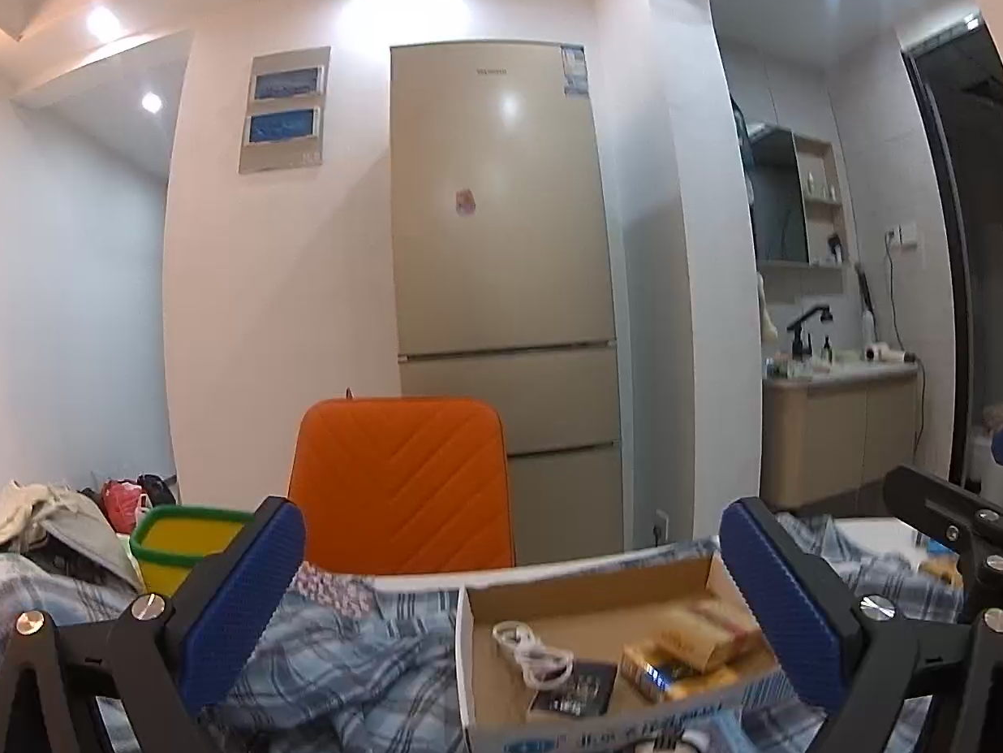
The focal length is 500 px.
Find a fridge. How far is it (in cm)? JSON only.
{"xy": [498, 201], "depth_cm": 115.2}
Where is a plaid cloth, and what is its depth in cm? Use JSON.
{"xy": [336, 725], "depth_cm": 23.7}
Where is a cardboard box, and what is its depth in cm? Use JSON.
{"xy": [597, 612], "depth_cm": 40.8}
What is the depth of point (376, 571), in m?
0.69
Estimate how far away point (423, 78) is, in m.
1.11
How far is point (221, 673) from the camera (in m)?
0.06
